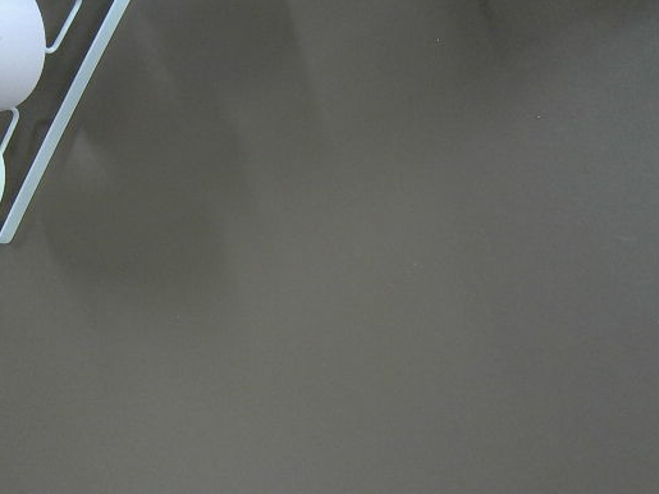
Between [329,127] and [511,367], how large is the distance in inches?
7.44

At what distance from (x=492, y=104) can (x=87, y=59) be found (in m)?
0.26

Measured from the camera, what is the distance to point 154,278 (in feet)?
1.27

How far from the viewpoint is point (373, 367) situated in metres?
0.38

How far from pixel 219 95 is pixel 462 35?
159 millimetres

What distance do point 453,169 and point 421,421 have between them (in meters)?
0.16

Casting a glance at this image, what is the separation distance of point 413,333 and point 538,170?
12.6 cm

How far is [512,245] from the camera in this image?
374 mm

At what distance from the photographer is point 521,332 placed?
1.220ft

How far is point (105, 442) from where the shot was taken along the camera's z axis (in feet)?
1.26

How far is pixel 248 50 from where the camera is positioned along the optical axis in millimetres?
390

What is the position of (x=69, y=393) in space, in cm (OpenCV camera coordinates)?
(-17.4, 9.8, 38.8)

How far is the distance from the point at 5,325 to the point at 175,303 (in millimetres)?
120

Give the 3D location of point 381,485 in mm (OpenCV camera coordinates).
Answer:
(33, 151, 373)

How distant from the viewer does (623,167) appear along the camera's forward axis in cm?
37.2

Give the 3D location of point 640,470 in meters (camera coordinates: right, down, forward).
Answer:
(0.188, 0.135, 0.364)

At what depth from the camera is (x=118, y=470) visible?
38.3 cm

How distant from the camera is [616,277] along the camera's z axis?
37.0cm
